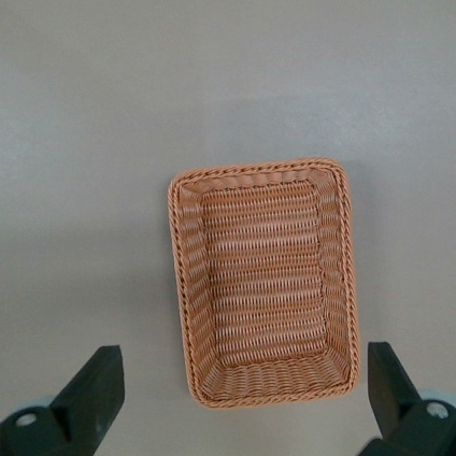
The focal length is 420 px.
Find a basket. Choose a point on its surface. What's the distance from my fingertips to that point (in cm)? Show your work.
Where the fingertips would meet: at (246, 351), depth ≈ 16.4 cm
Basket: at (262, 232), depth ≈ 62.4 cm
Forward = object depth - fingertip depth = 62.4 - 16.4 = 46.0 cm
Right of the fingertips ≈ -0.5 cm
Down from the fingertips ≈ -1.0 cm
Straight-line distance = sqrt(forward^2 + right^2 + down^2) = sqrt(46.0^2 + (-0.5)^2 + (-1.0)^2) = 46.0 cm
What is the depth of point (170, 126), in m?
0.61
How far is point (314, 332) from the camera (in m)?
0.64
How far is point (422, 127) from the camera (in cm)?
61.7
